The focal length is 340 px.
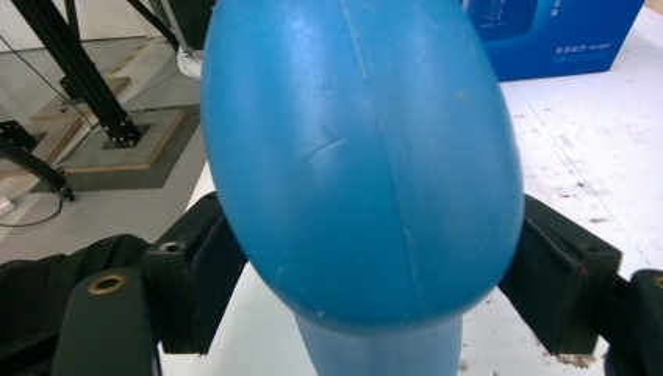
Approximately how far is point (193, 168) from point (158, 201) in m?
0.19

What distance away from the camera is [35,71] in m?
2.13

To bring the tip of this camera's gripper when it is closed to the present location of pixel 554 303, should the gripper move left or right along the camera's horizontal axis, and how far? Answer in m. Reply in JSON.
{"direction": "right", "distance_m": 0.038}

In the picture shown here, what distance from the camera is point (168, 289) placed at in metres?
0.07

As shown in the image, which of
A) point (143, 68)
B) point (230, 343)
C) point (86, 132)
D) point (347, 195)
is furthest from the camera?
point (143, 68)

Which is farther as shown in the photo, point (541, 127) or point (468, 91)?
point (541, 127)

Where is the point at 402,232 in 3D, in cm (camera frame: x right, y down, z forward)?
(1.1, 0.7, 5.3)

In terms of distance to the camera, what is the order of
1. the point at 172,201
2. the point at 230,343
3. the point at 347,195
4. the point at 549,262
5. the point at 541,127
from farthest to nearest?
the point at 172,201 → the point at 541,127 → the point at 230,343 → the point at 549,262 → the point at 347,195

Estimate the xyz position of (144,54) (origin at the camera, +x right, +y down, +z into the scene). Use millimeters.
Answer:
(-1292, -925, 2343)

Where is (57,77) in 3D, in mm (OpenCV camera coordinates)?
(-1744, -699, 2148)

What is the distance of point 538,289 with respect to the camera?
0.08 meters

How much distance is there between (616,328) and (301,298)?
6.0 cm

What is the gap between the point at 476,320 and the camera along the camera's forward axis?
17.9 centimetres

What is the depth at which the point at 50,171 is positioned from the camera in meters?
1.25

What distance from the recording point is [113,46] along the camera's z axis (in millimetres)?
2556

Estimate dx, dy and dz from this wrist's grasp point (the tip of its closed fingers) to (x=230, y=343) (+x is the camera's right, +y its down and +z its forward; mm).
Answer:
(-64, 80, 75)

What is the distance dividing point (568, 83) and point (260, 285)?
13.12 inches

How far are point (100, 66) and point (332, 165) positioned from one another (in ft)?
9.37

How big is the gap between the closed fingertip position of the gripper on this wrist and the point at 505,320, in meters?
0.12

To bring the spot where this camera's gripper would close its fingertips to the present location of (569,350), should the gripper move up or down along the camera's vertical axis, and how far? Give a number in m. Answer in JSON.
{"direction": "down", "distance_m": 0.028}

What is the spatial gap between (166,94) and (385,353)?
2.08 m

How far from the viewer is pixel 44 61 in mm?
2392

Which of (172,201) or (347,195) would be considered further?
(172,201)

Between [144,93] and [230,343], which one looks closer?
[230,343]

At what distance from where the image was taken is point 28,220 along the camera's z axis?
1.28 m

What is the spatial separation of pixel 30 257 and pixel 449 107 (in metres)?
1.53

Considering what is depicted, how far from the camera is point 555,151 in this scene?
26.0 cm
